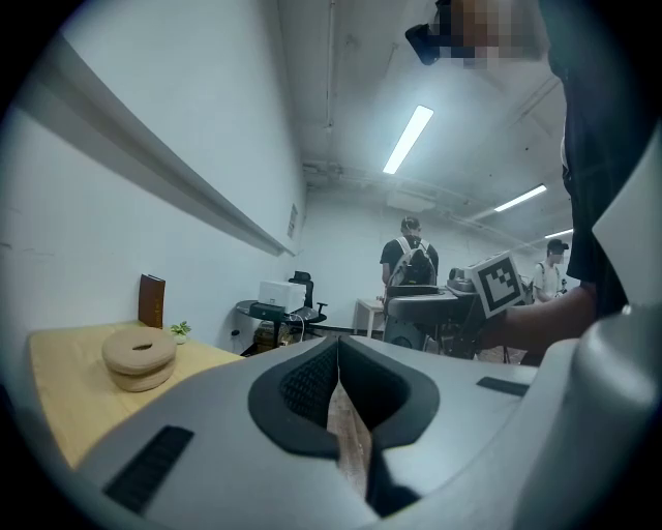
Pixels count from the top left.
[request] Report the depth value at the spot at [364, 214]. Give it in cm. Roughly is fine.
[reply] 346 cm
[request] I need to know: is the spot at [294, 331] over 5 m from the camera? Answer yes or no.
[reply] No
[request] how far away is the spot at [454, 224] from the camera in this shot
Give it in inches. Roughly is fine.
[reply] 140 in
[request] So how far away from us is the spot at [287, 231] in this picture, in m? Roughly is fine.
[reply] 2.35 m
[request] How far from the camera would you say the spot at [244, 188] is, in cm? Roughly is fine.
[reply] 103 cm
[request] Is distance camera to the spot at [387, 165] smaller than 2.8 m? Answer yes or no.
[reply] Yes
